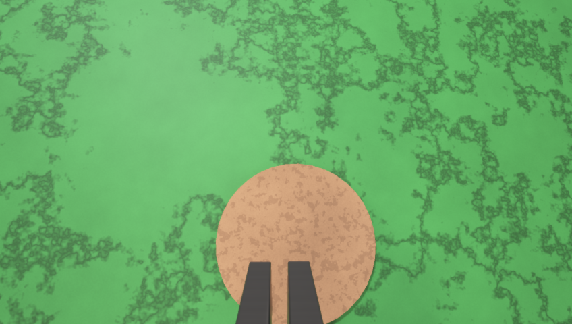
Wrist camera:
Question: Estimate the distance from the camera to the coaster at pixel (298,231).
Answer: Looks like 18.9 centimeters.

Question: How far is the coaster at pixel (298,231) from pixel (237,199)?
Answer: Roughly 4.2 centimeters in a straight line.

Question: Determine whether pixel (83,14) is positioned at a distance of less than 13 centimeters from the camera. Answer yes or no.
Answer: No

Question: Estimate depth: pixel (481,287).
Answer: It's 19.4 centimeters away.

